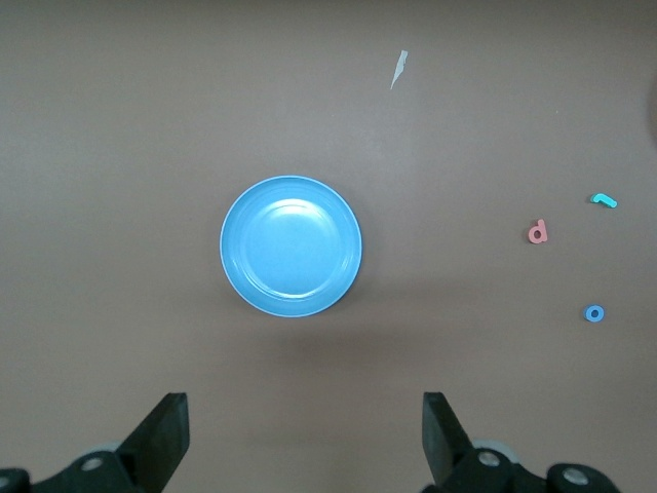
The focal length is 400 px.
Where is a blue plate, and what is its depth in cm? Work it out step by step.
Location: (291, 245)
Edges: (220, 246), (360, 246)
Span in pixels = 360 − 220 = 140 px
True span ≈ 19.6 cm
Distance = focal length × true span ÷ span in pixels = 400 × 19.6 ÷ 140 = 56.0 cm
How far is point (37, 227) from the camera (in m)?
0.585
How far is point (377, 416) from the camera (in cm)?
60.0
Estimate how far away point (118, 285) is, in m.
0.591
